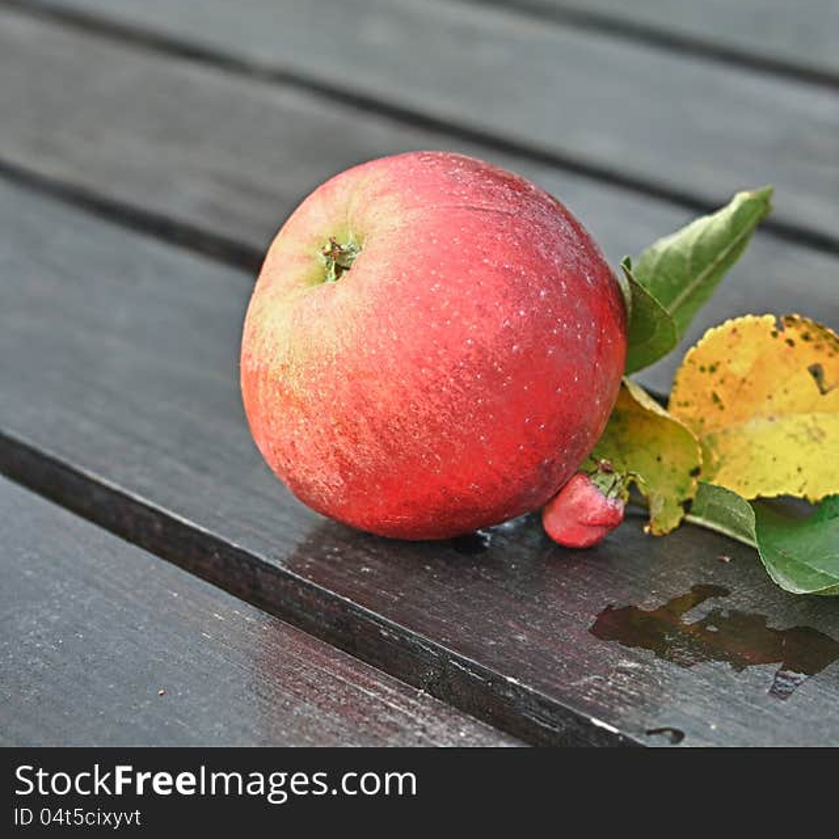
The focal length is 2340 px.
Question: Can you estimate how wide the small red bud near x=582, y=513 actually is?
Answer: 16 millimeters

Question: Looking at the picture, what's the actual width of the red apple near x=431, y=346?
Answer: 71 millimeters

Question: The small red bud near x=582, y=513 is how far from the camera?
Answer: 446 millimeters

Question: What's the straight distance from the yellow leaf near x=792, y=412 over to the small red bud near x=582, y=513?
Answer: 48 millimeters

